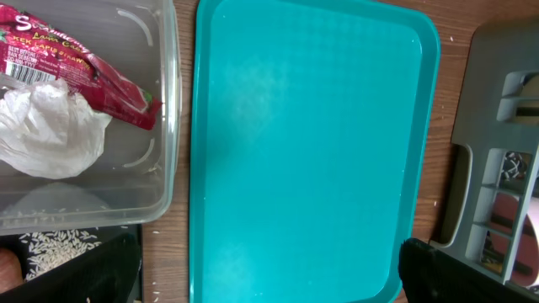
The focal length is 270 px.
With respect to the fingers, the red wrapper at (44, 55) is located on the left.
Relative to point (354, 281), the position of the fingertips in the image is higher.
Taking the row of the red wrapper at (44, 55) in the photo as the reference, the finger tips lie below it.
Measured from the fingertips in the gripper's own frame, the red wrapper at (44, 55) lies 188 mm left, 45 mm up and 167 mm forward.
